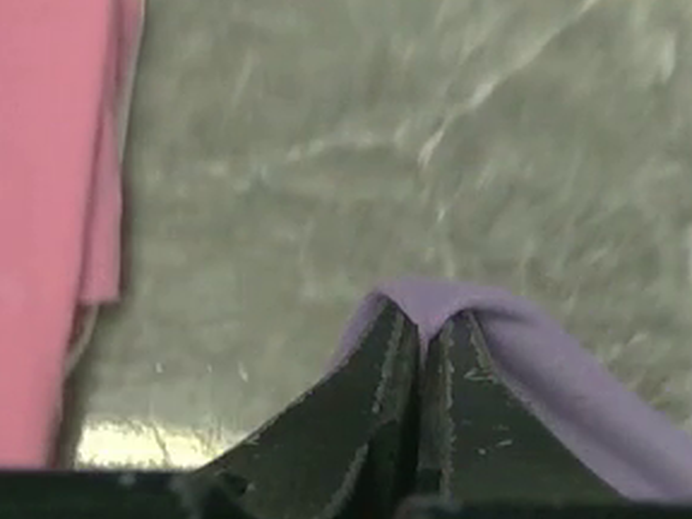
Q1. Please tell me whether the spot at [174, 166] or the spot at [20, 219] is farther from the camera. Reply in plain English.
A1. Comparing how far the spot at [174, 166] and the spot at [20, 219] are from the camera, the farther is the spot at [174, 166].

Q2. Please tell me whether the spot at [671, 32] or the spot at [104, 54] is farther from the camera. Reply in plain English.
A2. Comparing how far the spot at [671, 32] and the spot at [104, 54] are from the camera, the farther is the spot at [671, 32].

Q3. how far between the spot at [20, 219] and the spot at [104, 54]
Give it in cm. Reply in plain English.
A3. Between the spot at [20, 219] and the spot at [104, 54], the distance is 7.7 centimeters.

Q4. What is the true 3D distance from the spot at [335, 135] to the spot at [671, 32]? Give it in cm. Reply in plain English.
A4. The actual distance between the spot at [335, 135] and the spot at [671, 32] is close to 19.5 centimeters.

Q5. How much distance separates the camera from the spot at [335, 135]? Give it in cm. Reply in plain English.
A5. The image puts the spot at [335, 135] at a depth of 45.3 centimeters.

